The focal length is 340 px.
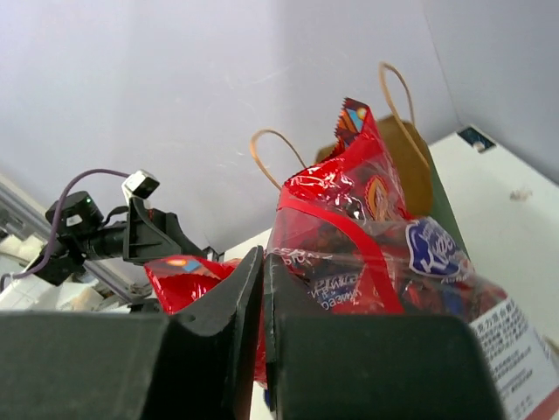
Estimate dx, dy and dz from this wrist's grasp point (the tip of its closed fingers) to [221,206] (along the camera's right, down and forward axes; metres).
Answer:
(-0.153, -0.039, 0.788)

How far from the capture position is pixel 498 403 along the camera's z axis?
30 millimetres

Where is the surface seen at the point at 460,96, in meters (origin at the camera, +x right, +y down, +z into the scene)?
(0.402, -0.263, 0.753)

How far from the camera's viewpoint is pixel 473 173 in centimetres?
67.8

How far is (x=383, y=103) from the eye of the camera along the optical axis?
79.4cm

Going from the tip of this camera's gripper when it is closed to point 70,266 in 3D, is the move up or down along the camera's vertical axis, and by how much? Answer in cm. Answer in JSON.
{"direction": "down", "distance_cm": 6.9}

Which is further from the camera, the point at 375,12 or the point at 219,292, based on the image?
the point at 375,12

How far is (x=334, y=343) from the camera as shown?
32 millimetres

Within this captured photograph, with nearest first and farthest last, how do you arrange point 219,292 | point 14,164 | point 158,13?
point 219,292
point 158,13
point 14,164

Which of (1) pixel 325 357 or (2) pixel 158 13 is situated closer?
(1) pixel 325 357

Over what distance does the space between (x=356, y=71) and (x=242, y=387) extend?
0.79 metres

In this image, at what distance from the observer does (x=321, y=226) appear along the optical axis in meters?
0.17

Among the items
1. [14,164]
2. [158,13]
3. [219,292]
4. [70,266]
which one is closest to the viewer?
[219,292]

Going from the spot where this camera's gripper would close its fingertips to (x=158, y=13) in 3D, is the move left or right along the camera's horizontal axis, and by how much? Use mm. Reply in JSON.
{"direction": "left", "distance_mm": 235}

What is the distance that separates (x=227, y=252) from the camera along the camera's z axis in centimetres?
96.3

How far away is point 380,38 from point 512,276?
52.8cm

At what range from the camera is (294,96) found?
77.6cm

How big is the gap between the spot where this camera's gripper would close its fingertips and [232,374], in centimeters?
9.2

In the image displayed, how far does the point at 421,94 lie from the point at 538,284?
49.3 cm

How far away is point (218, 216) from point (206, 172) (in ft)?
0.45

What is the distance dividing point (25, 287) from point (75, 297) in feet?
1.66

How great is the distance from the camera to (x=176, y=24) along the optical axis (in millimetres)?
685

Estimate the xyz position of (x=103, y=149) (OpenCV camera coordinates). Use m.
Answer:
(-0.431, -0.161, 0.830)

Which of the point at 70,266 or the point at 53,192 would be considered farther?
the point at 53,192

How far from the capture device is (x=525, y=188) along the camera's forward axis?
1.929 feet

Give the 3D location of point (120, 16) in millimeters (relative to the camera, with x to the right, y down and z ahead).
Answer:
(-315, -395, 671)

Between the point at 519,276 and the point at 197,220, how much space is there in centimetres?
74.8
